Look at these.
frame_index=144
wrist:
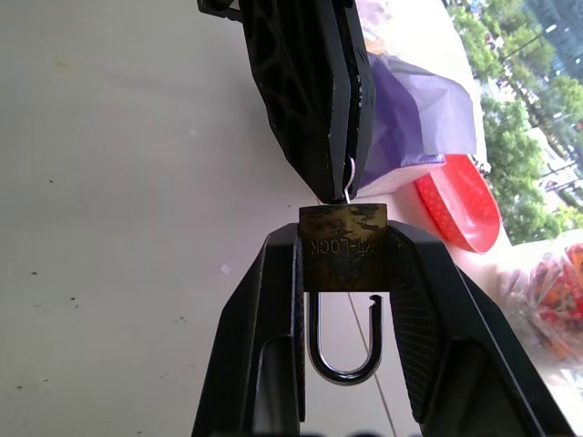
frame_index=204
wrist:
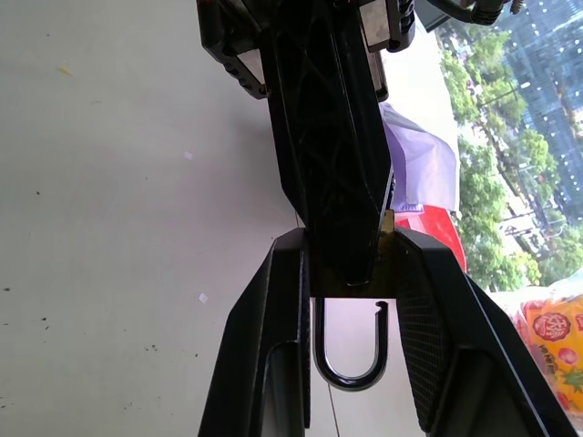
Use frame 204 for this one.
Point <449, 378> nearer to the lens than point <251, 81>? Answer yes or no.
Yes
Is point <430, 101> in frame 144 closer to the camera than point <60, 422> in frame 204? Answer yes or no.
No
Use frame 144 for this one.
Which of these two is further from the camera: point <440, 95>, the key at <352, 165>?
Point <440, 95>
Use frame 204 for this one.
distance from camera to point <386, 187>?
8.4 centimetres
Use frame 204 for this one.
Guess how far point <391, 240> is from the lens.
8.8 centimetres
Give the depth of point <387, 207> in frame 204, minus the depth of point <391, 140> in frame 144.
-16.5 centimetres
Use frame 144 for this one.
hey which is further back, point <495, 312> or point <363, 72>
Point <363, 72>
